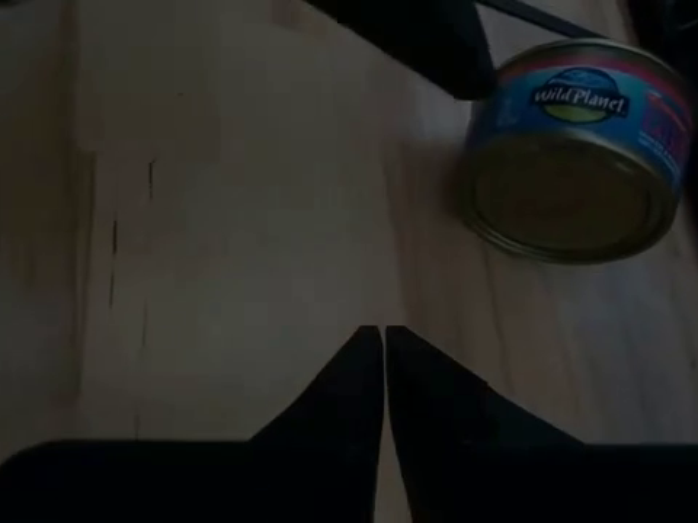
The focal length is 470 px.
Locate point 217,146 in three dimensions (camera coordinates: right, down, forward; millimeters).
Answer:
(-45, -40, 161)

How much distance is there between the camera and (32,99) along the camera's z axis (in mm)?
134

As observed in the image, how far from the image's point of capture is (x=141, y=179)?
144 millimetres

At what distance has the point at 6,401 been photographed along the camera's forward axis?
0.111 metres

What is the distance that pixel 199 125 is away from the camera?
160mm

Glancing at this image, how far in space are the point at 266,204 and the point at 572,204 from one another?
114mm

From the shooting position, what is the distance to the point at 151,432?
12.5cm

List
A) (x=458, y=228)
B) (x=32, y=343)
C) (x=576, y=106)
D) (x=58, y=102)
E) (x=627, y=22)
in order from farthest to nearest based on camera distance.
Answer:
1. (x=627, y=22)
2. (x=458, y=228)
3. (x=576, y=106)
4. (x=58, y=102)
5. (x=32, y=343)

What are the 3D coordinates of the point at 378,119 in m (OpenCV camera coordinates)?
(0.013, -0.061, 0.205)

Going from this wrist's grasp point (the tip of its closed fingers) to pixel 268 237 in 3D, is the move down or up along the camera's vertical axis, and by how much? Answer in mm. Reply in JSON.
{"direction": "up", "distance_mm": 28}

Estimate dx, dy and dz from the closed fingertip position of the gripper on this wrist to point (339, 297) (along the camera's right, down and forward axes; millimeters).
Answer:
(-12, -7, 59)

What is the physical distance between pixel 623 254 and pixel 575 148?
0.058 m

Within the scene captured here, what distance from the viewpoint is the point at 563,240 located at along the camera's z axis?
197 mm

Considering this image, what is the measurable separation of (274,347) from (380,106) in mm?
117

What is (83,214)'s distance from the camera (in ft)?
0.435

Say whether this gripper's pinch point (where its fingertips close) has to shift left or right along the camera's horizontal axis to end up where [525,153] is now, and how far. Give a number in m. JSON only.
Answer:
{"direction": "right", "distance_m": 0.054}

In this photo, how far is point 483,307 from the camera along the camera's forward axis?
0.204 metres

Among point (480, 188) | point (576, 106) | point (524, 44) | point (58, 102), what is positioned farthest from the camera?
point (524, 44)

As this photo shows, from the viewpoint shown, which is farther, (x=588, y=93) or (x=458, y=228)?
(x=458, y=228)

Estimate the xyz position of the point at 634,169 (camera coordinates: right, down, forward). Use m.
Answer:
(0.095, -0.031, 0.157)

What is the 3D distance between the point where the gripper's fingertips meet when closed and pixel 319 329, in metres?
0.055

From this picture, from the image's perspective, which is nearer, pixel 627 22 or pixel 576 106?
pixel 576 106

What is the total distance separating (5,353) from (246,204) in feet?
0.264

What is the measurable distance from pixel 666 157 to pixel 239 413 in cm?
16.2

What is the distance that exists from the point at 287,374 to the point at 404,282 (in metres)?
0.061

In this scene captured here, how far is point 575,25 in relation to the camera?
329 millimetres

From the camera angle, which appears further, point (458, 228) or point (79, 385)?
point (458, 228)
